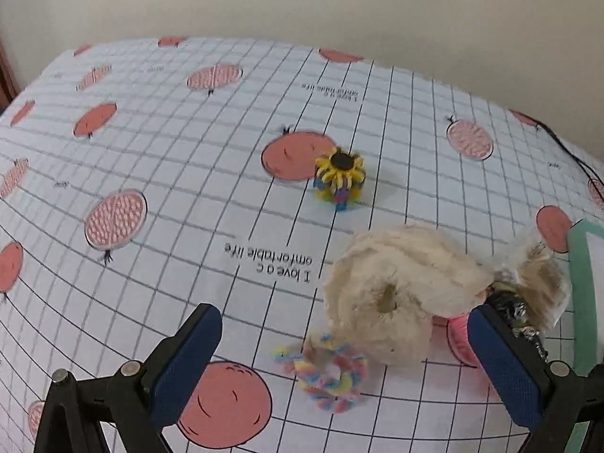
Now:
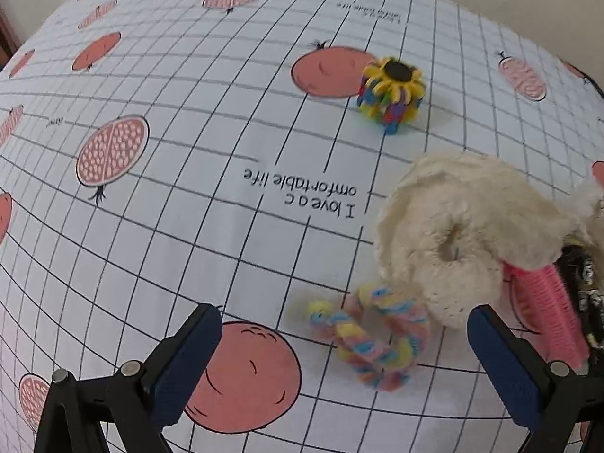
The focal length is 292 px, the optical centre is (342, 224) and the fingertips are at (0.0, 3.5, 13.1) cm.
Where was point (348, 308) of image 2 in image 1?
[305, 350]
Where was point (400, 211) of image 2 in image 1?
[344, 276]
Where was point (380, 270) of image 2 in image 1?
[329, 321]
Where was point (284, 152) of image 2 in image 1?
[255, 229]
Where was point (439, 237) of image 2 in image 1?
[377, 294]
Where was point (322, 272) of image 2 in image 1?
[286, 324]
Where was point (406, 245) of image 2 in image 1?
[350, 301]
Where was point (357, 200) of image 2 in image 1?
[312, 267]
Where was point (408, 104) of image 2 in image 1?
[350, 188]
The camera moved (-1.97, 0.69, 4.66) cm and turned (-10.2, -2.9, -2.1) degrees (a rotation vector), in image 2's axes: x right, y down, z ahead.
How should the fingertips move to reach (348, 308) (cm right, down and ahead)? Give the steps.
Match in image 1: (305, 350)
Lens distortion: too large to triangulate
Depth ~ 13.5 cm
Right of the camera = (x - centre x) * depth / focal length = (348 - 342) * 13.5 / 292 = 0.3 cm
Down from the camera = (y - centre y) * depth / focal length = (308 - 224) * 13.5 / 292 = 3.9 cm
Offset = (right, down, depth) - fingertips = (0.3, 3.9, 13.5) - (0.0, 3.5, 13.1) = (0.3, 0.4, 0.4) cm
Is that point where the fingertips would close? yes
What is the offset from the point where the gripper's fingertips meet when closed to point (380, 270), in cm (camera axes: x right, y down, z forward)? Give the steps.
Match in image 1: (329, 321)
Lens distortion: small
Corrected for the turn = (329, 321) rotated by (10.2, 2.9, 2.1) degrees = (342, 266)
Disparity in x = 342 - 380 = -38 px
Pixels from centre = 342 - 342 = 0 px
Depth = (focal length * move right - pixels from centre * move ahead) / disparity = (292 * (-1.97) - 0 * 4.66) / (-38) = (-575.24 - 0) / (-38) = -575.24 / (-38) = 15.1 cm
Right of the camera = (x - centre x) * depth / focal length = (380 - 342) * 15.1 / 292 = 2.0 cm
Down from the camera = (y - centre y) * depth / focal length = (270 - 224) * 15.1 / 292 = 2.4 cm
Offset = (right, down, depth) - fingertips = (2.0, 2.4, 15.1) - (0.0, 3.5, 13.1) = (2.0, -1.1, 2.0) cm
Is that point where the fingertips would close? no
